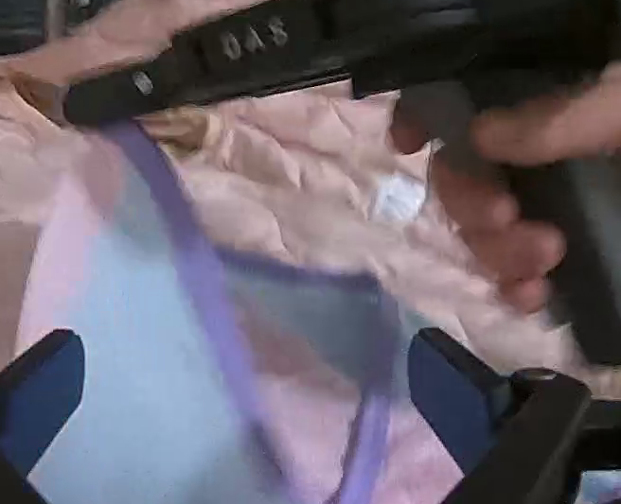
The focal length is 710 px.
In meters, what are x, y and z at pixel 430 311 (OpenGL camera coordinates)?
(0.058, -0.030, -0.344)

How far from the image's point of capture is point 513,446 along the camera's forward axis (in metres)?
0.082

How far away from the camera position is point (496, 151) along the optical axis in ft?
0.636

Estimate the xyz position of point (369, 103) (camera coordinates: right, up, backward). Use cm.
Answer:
(4.7, 11.5, -54.6)

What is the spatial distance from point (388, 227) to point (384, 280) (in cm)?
5.5

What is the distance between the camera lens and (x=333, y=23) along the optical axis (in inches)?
6.41

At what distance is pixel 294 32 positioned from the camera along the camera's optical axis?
0.538 feet

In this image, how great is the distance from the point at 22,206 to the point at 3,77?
7.44 inches

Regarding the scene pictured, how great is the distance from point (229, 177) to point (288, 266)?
12.2 cm

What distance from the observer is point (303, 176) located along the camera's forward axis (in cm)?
45.6

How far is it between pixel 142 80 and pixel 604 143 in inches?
5.09

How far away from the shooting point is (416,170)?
52.2 centimetres

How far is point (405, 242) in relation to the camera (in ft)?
1.306

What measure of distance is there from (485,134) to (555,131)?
0.020m

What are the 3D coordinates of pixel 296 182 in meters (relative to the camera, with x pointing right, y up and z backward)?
(-0.009, 0.045, -0.453)

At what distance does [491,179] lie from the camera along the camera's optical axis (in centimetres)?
20.8

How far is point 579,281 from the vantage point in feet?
0.670
